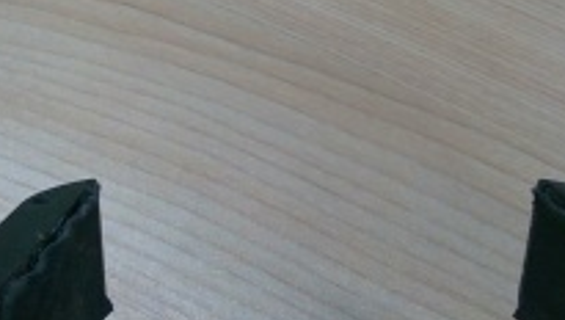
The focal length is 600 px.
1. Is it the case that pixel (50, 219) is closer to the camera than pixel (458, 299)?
Yes
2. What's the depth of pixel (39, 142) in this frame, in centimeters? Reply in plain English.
It's about 15.7cm away.
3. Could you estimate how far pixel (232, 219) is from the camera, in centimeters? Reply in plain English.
I'd say 14.9cm.
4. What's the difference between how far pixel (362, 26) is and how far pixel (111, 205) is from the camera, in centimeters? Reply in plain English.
Looks like 3.9cm.
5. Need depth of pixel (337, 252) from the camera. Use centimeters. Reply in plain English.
I'd say 14.7cm.
